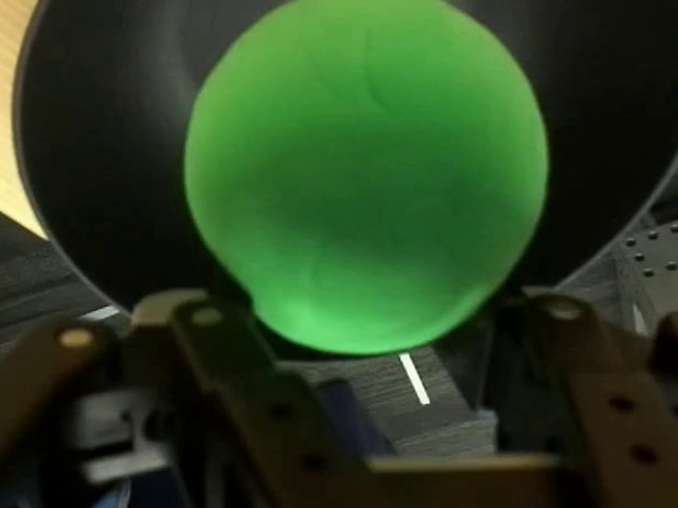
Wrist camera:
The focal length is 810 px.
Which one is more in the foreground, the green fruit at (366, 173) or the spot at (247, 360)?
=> Looking at the green fruit at (366, 173) and the spot at (247, 360), the camera sits closer to the spot at (247, 360).
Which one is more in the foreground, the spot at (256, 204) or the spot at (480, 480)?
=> Looking at the spot at (256, 204) and the spot at (480, 480), the camera sits closer to the spot at (480, 480).
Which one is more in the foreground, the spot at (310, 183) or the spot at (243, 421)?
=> Looking at the spot at (310, 183) and the spot at (243, 421), the camera sits closer to the spot at (243, 421).
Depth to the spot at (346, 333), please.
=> The distance between the lens and the spot at (346, 333) is 5.6 in.
